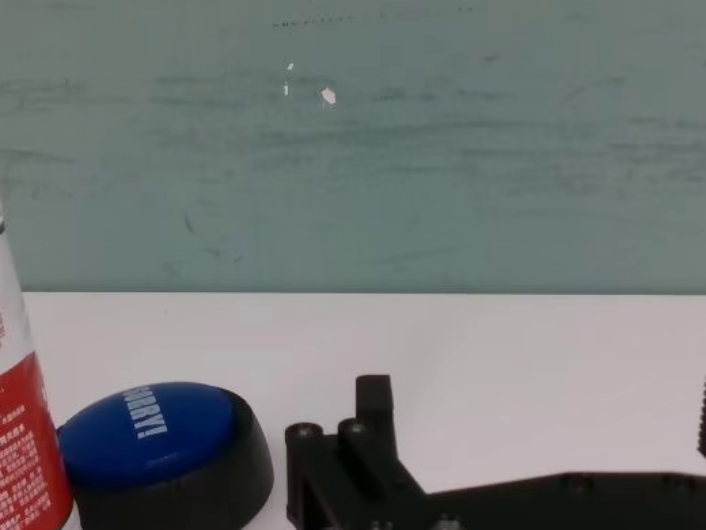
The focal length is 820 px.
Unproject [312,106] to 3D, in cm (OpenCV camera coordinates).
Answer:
(-2.4, -9.4, 48.9)

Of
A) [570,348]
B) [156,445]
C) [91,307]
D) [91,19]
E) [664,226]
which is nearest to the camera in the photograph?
[156,445]

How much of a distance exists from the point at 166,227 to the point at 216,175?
0.05 metres

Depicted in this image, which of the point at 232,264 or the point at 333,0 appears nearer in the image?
the point at 333,0

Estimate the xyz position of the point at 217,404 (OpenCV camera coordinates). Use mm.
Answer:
(-52, 54, 317)

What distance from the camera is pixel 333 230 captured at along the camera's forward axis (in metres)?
0.51

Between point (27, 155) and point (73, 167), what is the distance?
0.113 feet

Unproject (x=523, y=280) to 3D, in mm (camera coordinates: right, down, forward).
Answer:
(102, 9, 493)

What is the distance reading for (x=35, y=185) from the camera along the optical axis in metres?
0.56

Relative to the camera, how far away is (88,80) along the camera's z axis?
1.713 ft

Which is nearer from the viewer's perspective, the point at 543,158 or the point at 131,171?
the point at 543,158

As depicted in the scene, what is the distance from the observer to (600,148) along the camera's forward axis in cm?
45.6

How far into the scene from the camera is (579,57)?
1.451ft

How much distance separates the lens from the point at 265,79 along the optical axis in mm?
491

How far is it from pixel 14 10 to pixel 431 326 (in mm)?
326

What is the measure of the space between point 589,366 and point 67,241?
361 mm

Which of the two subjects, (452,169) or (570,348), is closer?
(570,348)

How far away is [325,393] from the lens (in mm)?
395

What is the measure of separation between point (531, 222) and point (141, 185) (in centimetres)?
25.0

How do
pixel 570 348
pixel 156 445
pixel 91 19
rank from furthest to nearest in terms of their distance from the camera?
pixel 91 19 > pixel 570 348 > pixel 156 445

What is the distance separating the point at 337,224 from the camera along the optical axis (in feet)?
1.68

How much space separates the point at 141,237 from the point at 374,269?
0.527 feet

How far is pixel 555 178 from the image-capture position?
0.47m
